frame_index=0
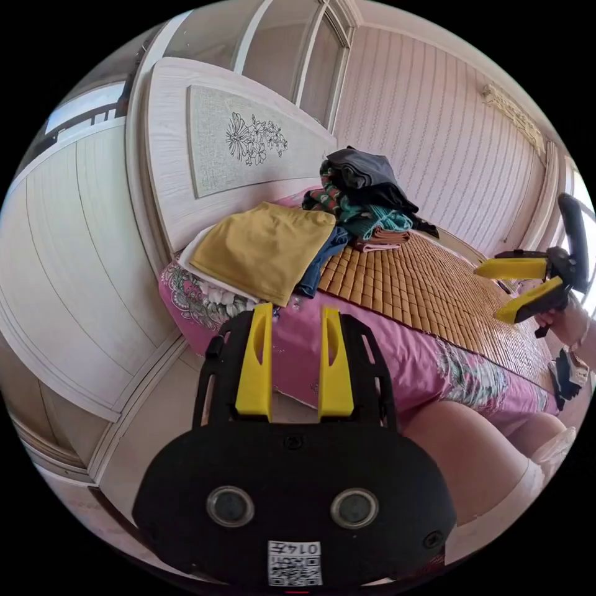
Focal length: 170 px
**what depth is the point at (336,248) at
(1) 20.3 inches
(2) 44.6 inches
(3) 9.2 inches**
(1) 20.3 inches

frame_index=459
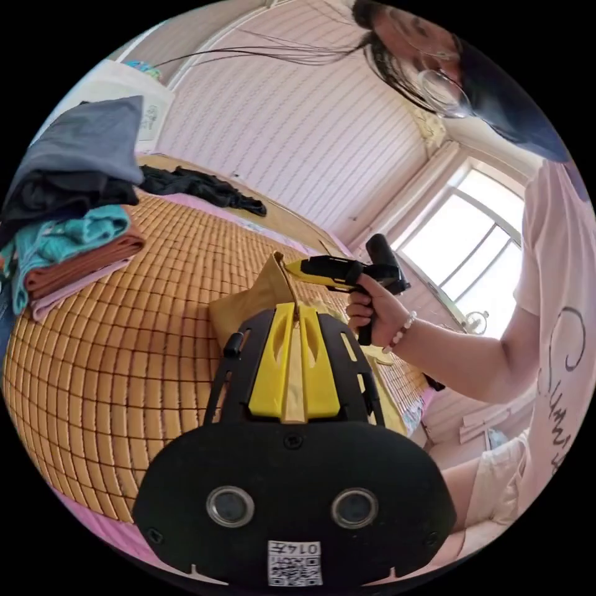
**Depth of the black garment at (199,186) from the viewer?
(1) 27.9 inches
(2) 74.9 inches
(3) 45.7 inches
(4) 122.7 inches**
(1) 27.9 inches

